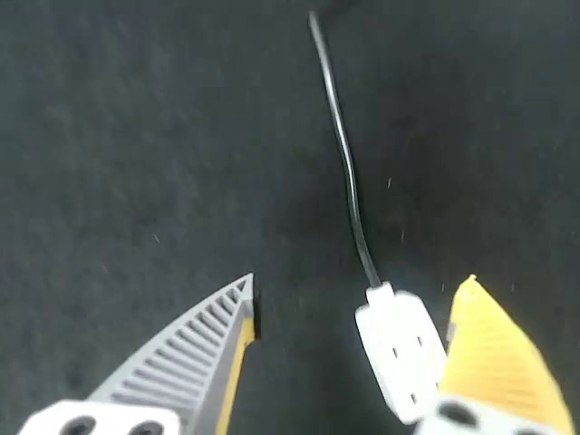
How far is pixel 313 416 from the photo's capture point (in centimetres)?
18.9

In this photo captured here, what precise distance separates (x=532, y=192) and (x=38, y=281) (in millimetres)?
227

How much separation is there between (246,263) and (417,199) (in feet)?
0.277

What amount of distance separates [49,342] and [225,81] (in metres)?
0.135

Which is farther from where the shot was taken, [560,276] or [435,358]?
[560,276]

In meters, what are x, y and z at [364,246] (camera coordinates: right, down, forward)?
(0.039, 0.016, 0.190)

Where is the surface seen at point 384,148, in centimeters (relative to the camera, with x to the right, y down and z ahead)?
(4.8, -3.0, 19.0)

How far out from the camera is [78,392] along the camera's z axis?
178 millimetres

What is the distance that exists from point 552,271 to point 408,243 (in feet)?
0.242

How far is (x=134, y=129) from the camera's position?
17.8cm

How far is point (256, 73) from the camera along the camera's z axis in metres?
0.184

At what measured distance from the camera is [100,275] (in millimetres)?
178

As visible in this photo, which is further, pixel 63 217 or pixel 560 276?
pixel 560 276

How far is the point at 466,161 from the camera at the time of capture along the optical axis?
0.194 metres

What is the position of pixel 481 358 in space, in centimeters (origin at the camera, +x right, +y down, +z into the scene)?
(4.3, 3.1, 8.9)

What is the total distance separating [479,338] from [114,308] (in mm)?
144

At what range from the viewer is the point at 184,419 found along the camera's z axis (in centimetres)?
7.4

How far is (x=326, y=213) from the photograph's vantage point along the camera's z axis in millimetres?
187

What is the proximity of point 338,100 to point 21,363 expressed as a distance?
0.179 meters

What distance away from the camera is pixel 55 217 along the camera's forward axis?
0.575 ft
